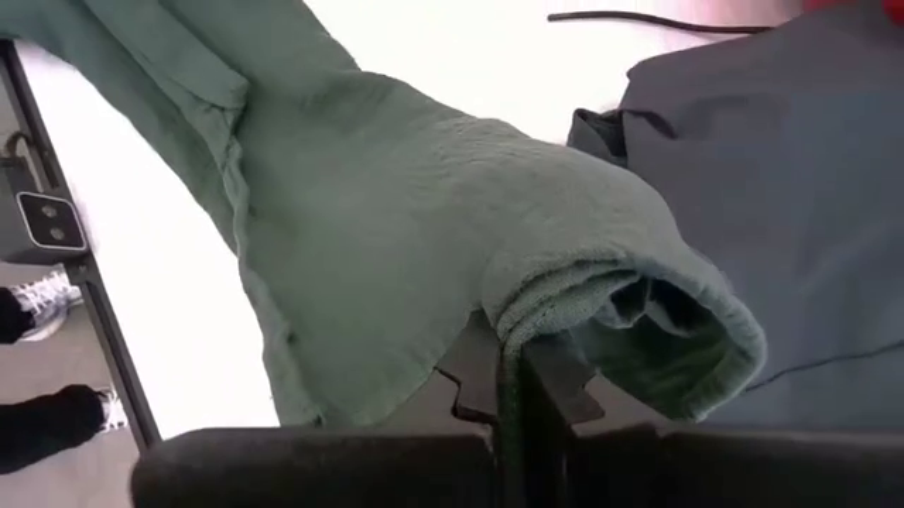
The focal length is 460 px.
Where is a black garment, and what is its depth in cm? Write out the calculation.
Position in the image: (51, 422)
Edge pixels: (39, 397), (55, 453)
Apparent size = sqrt((55 - 39)^2 + (453 - 397)^2) = 58 px
Physical size: about 14.0 cm
Distance = focal length * physical size / apparent size = 460 * 14.0 / 58 = 111.0 cm
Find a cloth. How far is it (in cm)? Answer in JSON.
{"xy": [754, 126], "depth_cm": 26.4}
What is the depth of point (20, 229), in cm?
31.4
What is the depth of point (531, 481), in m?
0.080
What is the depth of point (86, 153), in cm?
37.3
